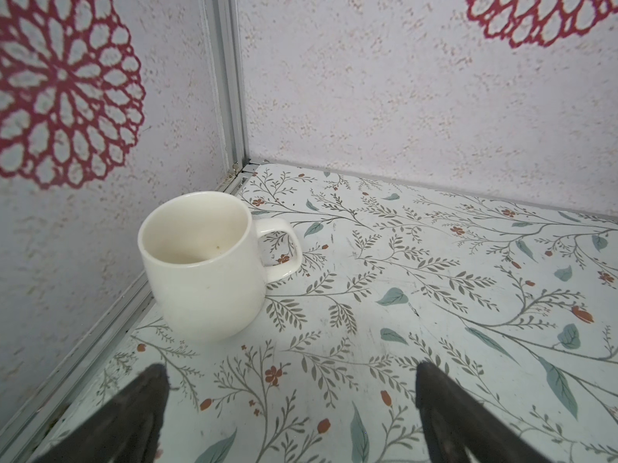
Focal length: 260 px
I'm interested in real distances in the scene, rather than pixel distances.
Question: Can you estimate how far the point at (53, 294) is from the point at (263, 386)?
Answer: About 20.7 centimeters.

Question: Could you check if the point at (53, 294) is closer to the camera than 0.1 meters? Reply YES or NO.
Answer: NO.

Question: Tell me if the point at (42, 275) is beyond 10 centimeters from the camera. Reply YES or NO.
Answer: YES.

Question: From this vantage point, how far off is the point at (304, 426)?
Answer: About 17.9 centimeters.

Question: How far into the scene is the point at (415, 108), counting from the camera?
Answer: About 38.9 centimeters.

